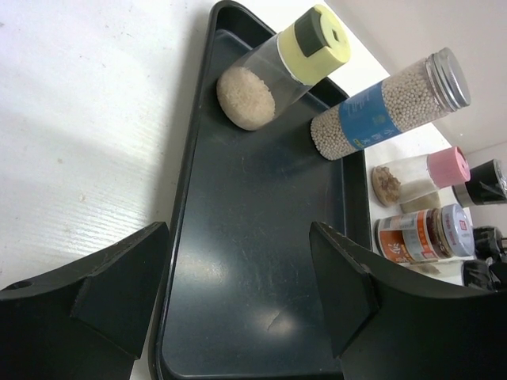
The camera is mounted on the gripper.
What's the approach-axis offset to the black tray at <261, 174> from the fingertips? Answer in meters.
about 0.118 meters
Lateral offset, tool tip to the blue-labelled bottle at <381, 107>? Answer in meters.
0.136 meters to the right
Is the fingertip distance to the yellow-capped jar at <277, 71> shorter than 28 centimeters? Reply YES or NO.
YES
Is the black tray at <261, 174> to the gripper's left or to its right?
right
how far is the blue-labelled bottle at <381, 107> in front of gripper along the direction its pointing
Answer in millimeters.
about 175 millimeters
